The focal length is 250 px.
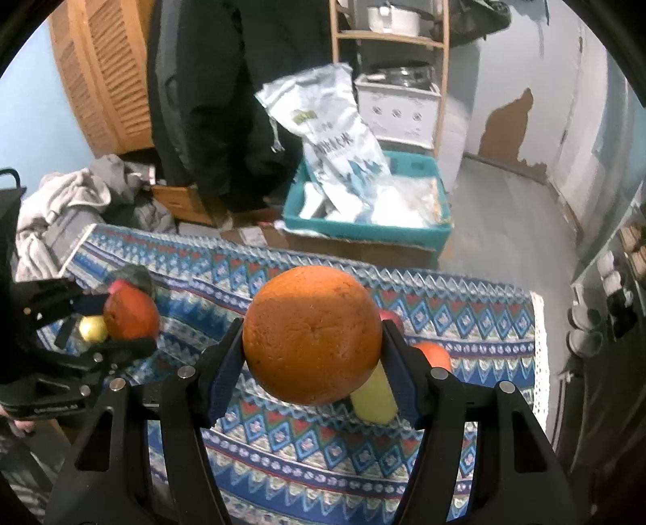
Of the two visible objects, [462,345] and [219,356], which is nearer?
[219,356]

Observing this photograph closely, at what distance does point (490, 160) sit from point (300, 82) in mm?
1380

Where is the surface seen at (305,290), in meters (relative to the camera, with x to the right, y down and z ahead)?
(-0.003, 0.011, 0.093)

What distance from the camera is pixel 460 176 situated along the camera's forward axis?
110.9 centimetres

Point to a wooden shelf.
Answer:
[390,38]

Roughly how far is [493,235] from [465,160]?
0.620 m

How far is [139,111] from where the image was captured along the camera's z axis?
592mm

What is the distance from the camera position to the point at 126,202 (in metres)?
0.792

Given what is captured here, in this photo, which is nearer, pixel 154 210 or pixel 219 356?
pixel 219 356

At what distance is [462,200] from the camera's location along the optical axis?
3.255ft

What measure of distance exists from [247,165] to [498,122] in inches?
55.02

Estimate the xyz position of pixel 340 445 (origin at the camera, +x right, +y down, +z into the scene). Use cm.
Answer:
(3.5, 22.7, 24.5)

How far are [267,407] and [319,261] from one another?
0.753 ft

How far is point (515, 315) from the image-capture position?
0.930ft

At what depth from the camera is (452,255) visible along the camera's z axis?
0.823 meters

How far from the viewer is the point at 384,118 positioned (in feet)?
1.842

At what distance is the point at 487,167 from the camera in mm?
1156

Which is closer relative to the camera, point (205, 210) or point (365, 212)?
point (365, 212)
